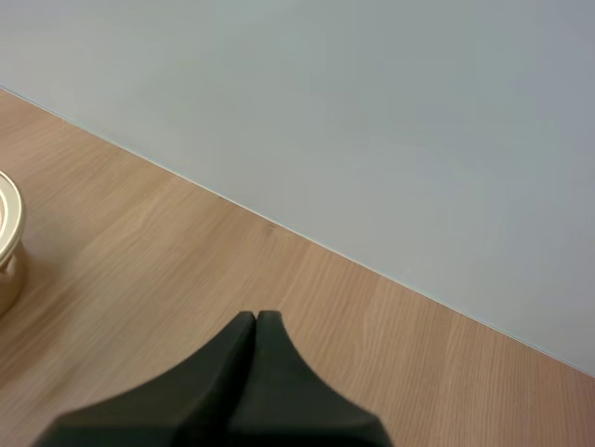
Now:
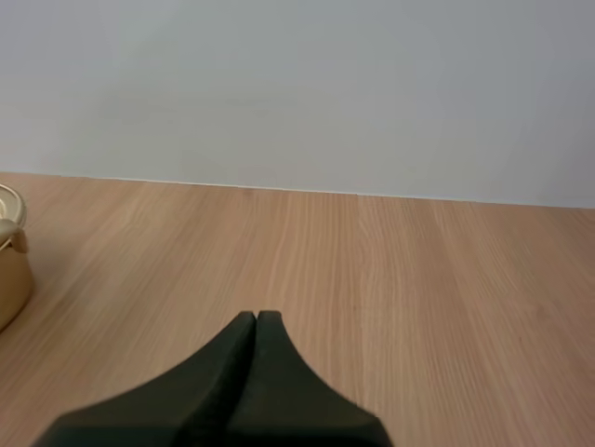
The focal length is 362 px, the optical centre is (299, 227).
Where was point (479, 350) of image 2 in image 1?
out of view
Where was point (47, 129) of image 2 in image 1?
[91, 93]
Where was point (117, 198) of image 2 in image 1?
[139, 190]
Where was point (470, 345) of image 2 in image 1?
out of view
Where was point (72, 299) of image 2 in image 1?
[53, 316]
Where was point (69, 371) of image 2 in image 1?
[20, 409]
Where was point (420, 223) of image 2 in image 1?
[428, 344]
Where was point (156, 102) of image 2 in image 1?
[198, 111]
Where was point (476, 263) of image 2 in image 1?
[462, 425]
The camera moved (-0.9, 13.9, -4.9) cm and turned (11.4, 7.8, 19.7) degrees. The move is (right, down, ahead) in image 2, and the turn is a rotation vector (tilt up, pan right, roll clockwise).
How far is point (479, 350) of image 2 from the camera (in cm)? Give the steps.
Match in image 1: out of view, so can't triangulate
Depth by eye: about 25.4 cm
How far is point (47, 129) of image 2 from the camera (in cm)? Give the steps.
Match in image 1: (91, 93)
Lens distortion: small
Without the rotation = (91, 93) rotated by (-11.4, -7.8, -19.7) degrees = (5, 250)
Disparity in y = 250 - 129 = 121 px
Pixels from centre = 250 - 227 = 23 px
Depth = (focal length * move down - pixels from centre * move ahead) / disparity = (362 * 13.9 - 23 * (-4.9)) / 121 = (5031.8 - (-112.7)) / 121 = 5144.5 / 121 = 42.5 cm
